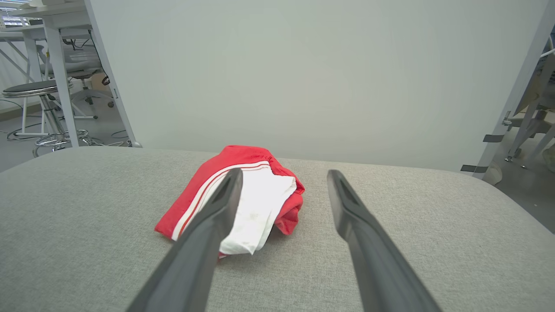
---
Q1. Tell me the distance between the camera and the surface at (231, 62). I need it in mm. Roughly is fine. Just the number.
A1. 602

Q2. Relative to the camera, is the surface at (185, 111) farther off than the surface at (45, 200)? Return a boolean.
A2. True

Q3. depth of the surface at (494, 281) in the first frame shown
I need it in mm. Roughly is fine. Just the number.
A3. 215

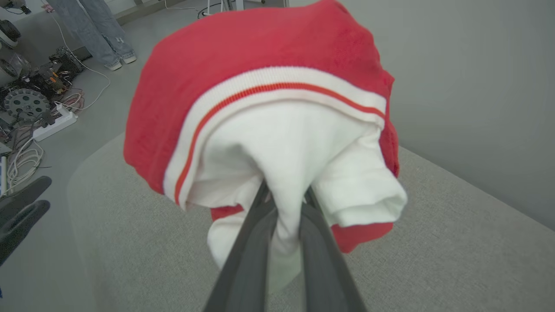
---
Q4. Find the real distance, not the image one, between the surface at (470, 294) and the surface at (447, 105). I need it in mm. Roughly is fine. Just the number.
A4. 363

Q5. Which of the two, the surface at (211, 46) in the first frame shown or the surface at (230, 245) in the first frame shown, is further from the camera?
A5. surface at (211, 46) in the first frame shown

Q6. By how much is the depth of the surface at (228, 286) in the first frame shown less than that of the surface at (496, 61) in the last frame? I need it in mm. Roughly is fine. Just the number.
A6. 114

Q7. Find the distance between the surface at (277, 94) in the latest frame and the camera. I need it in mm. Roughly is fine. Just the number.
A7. 80

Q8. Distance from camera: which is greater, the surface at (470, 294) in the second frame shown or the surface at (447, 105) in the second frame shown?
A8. surface at (447, 105) in the second frame shown

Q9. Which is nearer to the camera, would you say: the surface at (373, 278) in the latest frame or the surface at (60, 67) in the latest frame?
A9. surface at (373, 278) in the latest frame

